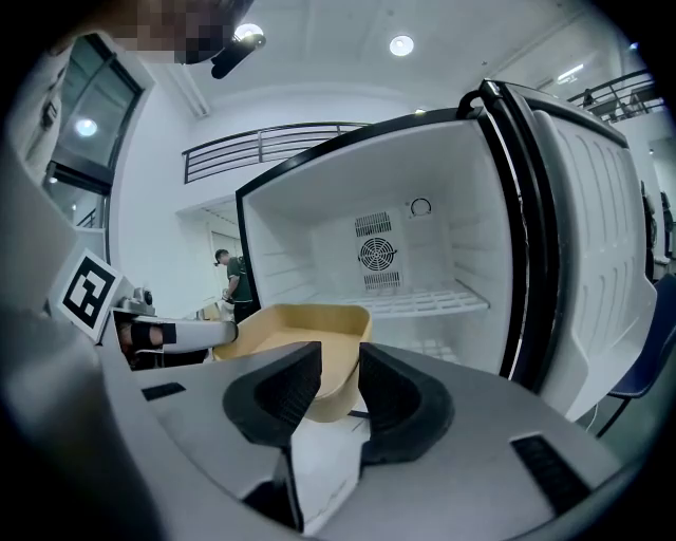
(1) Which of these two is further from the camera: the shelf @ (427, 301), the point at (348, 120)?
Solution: The point at (348, 120).
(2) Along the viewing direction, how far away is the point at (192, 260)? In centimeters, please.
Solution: About 262.3cm.
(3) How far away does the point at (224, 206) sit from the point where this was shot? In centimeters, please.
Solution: About 277.1cm.
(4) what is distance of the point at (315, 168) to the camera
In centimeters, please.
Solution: About 21.0cm.
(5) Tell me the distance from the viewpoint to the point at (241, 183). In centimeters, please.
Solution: About 228.3cm.
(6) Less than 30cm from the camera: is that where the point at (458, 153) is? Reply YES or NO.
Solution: YES.
